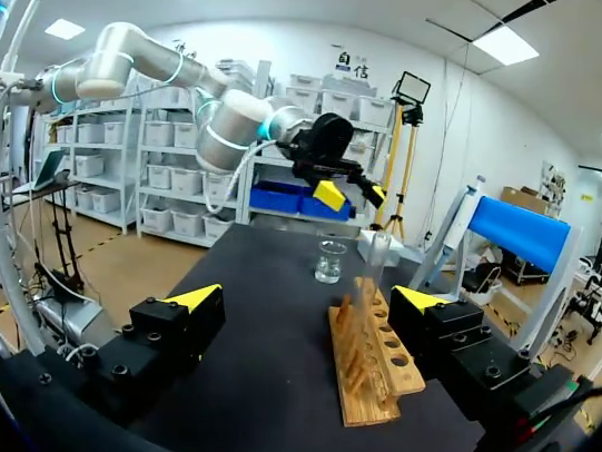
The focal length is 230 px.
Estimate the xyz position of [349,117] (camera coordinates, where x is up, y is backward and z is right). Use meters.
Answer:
(0.948, -1.877, 0.428)

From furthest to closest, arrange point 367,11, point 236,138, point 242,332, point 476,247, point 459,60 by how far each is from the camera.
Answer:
point 476,247
point 459,60
point 367,11
point 236,138
point 242,332

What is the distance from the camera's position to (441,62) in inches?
77.56

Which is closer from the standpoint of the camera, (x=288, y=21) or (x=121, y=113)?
(x=288, y=21)

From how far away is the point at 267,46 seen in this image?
1.997 metres

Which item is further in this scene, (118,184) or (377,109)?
(118,184)

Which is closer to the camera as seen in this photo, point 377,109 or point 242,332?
point 242,332

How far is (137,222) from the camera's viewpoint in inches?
81.16

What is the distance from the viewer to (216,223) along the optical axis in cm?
205.6

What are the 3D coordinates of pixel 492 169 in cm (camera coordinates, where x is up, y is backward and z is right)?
(70.0, -233.1, 259.1)

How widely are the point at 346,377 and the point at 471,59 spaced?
3274 mm

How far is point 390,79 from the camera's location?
6.848 feet

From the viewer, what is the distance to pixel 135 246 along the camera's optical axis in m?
1.909

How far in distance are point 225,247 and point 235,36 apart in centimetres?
261.3

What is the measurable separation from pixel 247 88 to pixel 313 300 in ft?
6.763

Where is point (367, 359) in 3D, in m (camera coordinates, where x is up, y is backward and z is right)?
(-0.165, -0.248, 0.080)

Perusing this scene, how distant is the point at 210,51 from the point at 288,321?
286.6 centimetres

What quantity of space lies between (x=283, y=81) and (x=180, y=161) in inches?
56.21

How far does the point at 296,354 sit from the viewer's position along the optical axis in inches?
12.40

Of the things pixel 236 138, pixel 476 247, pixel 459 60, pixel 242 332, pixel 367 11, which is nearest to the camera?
pixel 242 332

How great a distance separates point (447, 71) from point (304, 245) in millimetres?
2916

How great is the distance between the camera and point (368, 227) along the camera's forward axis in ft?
6.673

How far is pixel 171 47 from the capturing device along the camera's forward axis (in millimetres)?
1948
